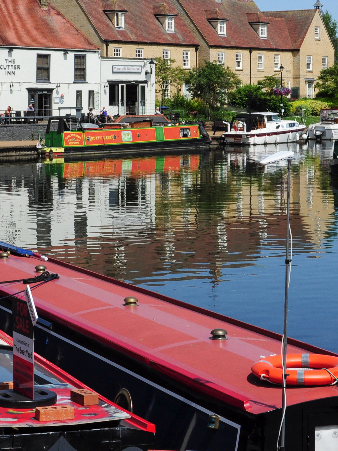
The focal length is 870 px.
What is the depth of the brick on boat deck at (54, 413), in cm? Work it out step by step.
Edges: (34, 414), (74, 411)
Actual size: about 28.4 cm
Apparent size = sqrt((74 - 34)^2 + (414 - 411)^2) = 40 px
Depth = focal length * actual size / apparent size = 870 * 28.4 / 40 = 617.7 cm
